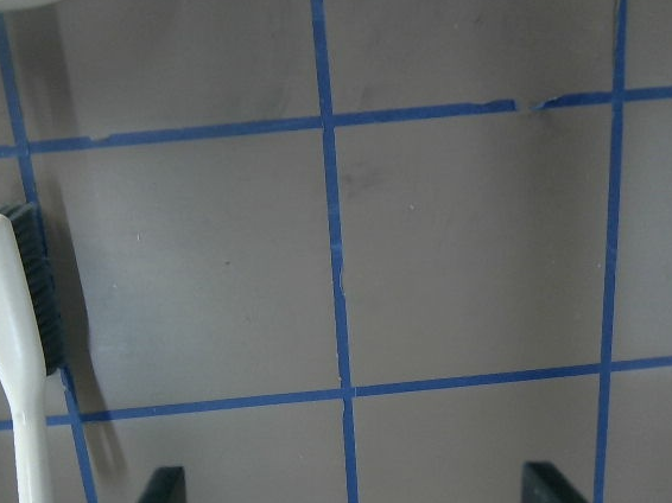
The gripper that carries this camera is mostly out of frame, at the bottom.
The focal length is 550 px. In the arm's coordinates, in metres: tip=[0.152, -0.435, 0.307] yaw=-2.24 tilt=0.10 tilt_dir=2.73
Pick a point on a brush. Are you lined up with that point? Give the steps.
Brush: pixel (2, 242)
Going straight down, the gripper lands at: (315, 275)
Error right in the picture ~ -0.227 m
Error up in the picture ~ 0.042 m
Picture right, in the arm's axes = (cos(yaw), sin(yaw)) = (cos(-2.24), sin(-2.24)) = (-0.620, -0.784)
Picture up, in the arm's axes = (-sin(yaw), cos(yaw)) = (0.784, -0.620)
Move = error right * picture right + error up * picture up = -0.227 * (-0.620, -0.784) + 0.042 * (0.784, -0.620) = (0.174, 0.152) m
New position = tip + move = (0.152, -0.435) + (0.174, 0.152) = (0.326, -0.283) m
Length of the move = sqrt(0.174**2 + 0.152**2) = 0.231 m
Lined up (within 0.02 m)? 0.231 >= 0.02, so no
